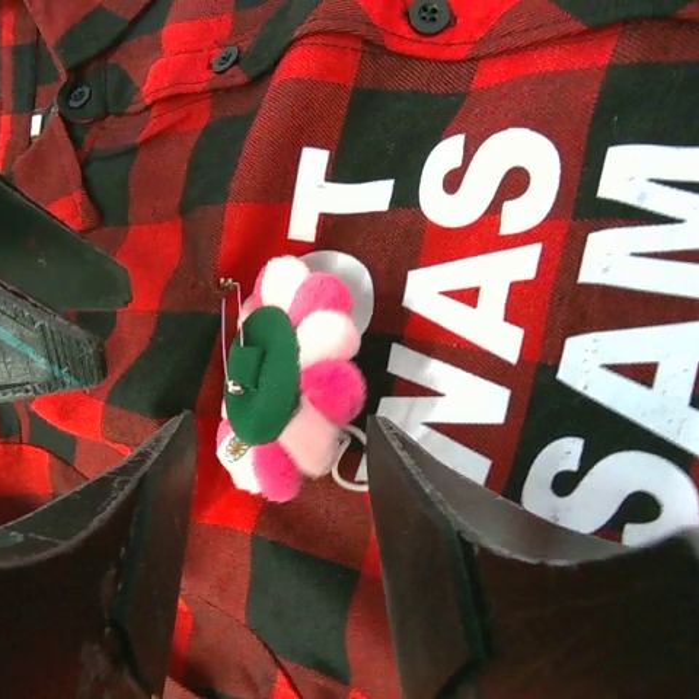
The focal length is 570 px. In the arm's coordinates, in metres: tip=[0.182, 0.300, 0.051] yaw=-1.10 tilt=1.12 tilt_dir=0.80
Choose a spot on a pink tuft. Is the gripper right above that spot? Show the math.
Pink tuft: pixel (331, 385)
Where the gripper would land: (300, 430)
Gap right in the picture: about 0.010 m
Gap up in the picture: about 0.012 m
Picture right, in the arm's axes = (cos(yaw), sin(yaw)) = (cos(-1.10), sin(-1.10)) = (0.454, -0.891)
Picture up, in the arm's axes = (-sin(yaw), cos(yaw)) = (0.891, 0.454)
Move = gap right * picture right + gap up * picture up = 0.010 * (0.454, -0.891) + 0.012 * (0.891, 0.454) = (0.015, -0.003) m
Goal = tip + move = (0.182, 0.300) + (0.015, -0.003) = (0.197, 0.297) m
Distance to move = sqrt(0.015^2 + (-0.003)^2) = 0.015 m
Lined up (within 0.02 m)? 0.015 < 0.02, so yes
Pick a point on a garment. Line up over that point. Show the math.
Garment: pixel (532, 171)
Where the gripper would land: (300, 430)
Gap right in the picture: about 0.060 m
Gap up in the picture: about 0.070 m
Picture right, in the arm's axes = (cos(yaw), sin(yaw)) = (cos(-1.10), sin(-1.10)) = (0.454, -0.891)
Picture up, in the arm's axes = (-sin(yaw), cos(yaw)) = (0.891, 0.454)
Move = gap right * picture right + gap up * picture up = 0.060 * (0.454, -0.891) + 0.070 * (0.891, 0.454) = (0.090, -0.022) m
Goal = tip + move = (0.182, 0.300) + (0.090, -0.022) = (0.272, 0.278) m
Distance to move = sqrt(0.090^2 + (-0.022)^2) = 0.093 m
Lined up before moving (within 0.02 m)? 0.093 >= 0.02, so no
